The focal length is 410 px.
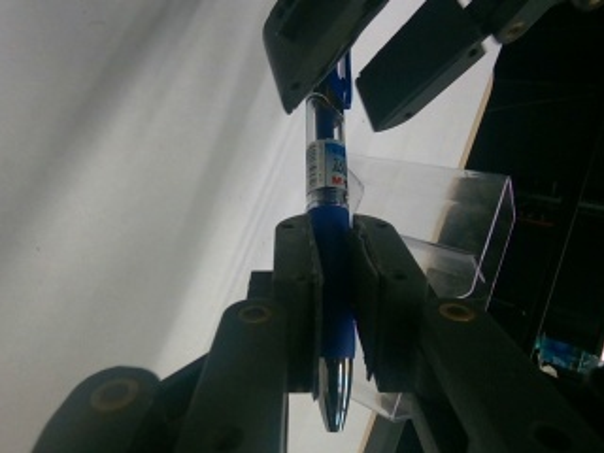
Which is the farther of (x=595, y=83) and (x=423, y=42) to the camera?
(x=595, y=83)

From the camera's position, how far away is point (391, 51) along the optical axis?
13.2 centimetres

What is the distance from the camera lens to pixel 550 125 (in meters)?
1.643

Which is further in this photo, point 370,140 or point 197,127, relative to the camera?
point 370,140

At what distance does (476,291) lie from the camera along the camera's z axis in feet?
0.774

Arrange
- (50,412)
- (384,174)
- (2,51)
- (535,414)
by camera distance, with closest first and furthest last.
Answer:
(535,414), (2,51), (50,412), (384,174)

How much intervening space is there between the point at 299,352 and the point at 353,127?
0.215m

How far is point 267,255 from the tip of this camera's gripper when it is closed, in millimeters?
115

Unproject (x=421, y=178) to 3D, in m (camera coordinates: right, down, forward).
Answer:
(0.062, -0.025, 0.214)

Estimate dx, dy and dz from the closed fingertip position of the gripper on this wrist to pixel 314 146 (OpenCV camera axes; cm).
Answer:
(-0.4, -2.6, -1.3)

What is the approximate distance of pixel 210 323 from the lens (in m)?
0.201

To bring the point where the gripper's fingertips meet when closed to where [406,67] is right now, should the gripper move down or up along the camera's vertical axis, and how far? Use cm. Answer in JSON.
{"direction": "up", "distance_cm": 5.6}

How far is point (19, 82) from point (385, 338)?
0.119 metres

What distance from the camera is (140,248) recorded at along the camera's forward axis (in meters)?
0.158

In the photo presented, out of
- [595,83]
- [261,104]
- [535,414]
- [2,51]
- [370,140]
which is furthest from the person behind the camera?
[595,83]

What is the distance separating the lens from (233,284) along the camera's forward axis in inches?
8.15

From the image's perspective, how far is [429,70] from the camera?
12.2 cm

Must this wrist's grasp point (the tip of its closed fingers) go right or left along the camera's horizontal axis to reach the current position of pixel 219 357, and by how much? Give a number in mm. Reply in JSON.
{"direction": "left", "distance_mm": 18}

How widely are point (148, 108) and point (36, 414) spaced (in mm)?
114

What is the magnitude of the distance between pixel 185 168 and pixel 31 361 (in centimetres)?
8.7

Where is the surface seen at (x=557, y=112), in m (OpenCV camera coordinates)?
(1.013, -0.453, 1.636)

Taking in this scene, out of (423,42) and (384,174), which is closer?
(423,42)

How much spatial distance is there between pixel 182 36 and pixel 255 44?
4.0 cm

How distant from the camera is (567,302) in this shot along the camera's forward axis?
1674mm

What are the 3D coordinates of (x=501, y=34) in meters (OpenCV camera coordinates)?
(0.055, -0.053, 0.114)

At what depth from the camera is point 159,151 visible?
0.509 ft

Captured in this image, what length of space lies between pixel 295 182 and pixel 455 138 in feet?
0.932
